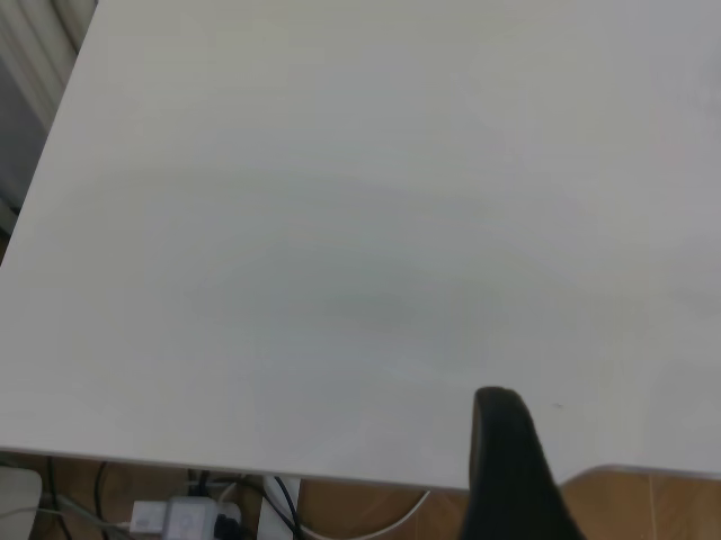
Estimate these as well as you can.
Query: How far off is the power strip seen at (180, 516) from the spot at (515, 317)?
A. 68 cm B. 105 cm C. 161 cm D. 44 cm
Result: B. 105 cm
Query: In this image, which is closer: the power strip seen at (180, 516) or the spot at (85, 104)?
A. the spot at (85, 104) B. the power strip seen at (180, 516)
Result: A. the spot at (85, 104)
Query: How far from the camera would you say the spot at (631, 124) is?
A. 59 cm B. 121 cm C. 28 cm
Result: A. 59 cm
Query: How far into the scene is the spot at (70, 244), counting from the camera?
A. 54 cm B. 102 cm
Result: A. 54 cm
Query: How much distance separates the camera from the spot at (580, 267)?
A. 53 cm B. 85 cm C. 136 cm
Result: A. 53 cm
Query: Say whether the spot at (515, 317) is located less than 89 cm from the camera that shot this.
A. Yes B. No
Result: A. Yes
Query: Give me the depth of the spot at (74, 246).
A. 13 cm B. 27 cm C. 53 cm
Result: C. 53 cm
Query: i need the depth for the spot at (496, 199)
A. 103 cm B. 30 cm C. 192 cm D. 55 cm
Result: D. 55 cm
